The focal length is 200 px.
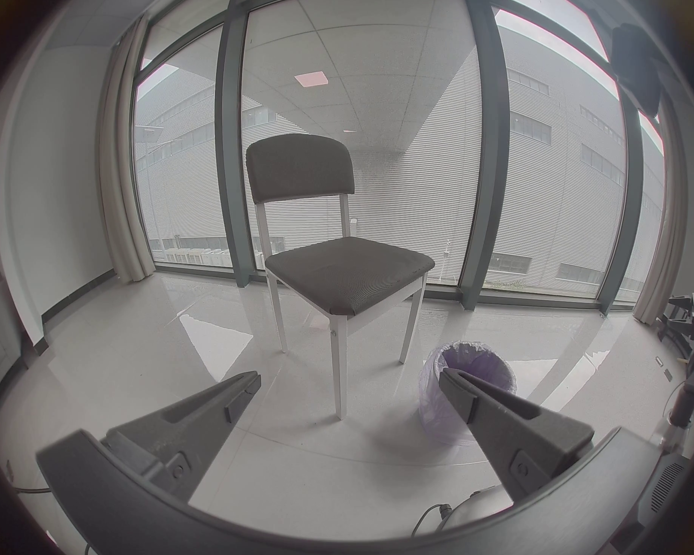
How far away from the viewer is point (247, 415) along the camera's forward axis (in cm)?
51.4

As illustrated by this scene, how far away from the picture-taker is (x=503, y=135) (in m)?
0.595

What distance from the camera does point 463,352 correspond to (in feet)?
1.647

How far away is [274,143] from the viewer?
0.467 metres

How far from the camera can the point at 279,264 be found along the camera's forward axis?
0.517 m

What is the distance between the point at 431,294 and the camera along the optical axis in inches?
44.17
